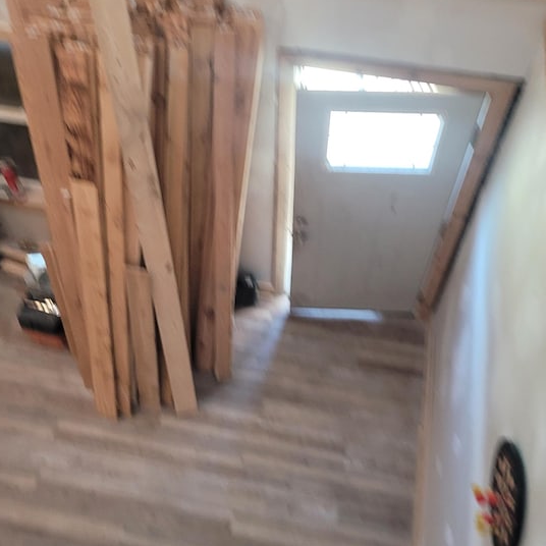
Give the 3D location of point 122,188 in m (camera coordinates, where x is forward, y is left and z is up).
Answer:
(2.01, 0.51, 0.29)

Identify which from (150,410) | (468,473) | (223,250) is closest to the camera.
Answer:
(468,473)

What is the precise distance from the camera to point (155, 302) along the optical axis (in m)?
2.27

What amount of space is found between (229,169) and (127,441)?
129cm

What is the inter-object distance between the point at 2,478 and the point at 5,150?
60.2 inches

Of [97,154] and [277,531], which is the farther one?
[277,531]

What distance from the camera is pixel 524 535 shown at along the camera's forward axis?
48.8 inches

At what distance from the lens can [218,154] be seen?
2.05 metres

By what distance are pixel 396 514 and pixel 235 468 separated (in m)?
0.69

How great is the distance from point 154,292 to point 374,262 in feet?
3.66

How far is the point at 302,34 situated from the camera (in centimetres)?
202

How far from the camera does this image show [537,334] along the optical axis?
137 cm

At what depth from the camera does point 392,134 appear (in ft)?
8.06

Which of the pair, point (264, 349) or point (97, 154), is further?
point (264, 349)

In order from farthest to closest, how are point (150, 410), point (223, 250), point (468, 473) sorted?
point (150, 410)
point (223, 250)
point (468, 473)

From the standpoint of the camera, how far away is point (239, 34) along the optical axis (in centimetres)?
186

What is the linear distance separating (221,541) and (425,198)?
162 centimetres

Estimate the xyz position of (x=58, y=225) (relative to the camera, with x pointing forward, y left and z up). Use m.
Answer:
(2.18, 0.78, 0.17)

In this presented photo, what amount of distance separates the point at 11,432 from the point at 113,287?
90 centimetres

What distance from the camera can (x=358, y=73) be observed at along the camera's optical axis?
213 centimetres

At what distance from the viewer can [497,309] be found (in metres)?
1.79

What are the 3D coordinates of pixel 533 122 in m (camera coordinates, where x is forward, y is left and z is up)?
(1.81, -0.81, 0.47)

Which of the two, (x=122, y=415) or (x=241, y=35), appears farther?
(x=122, y=415)
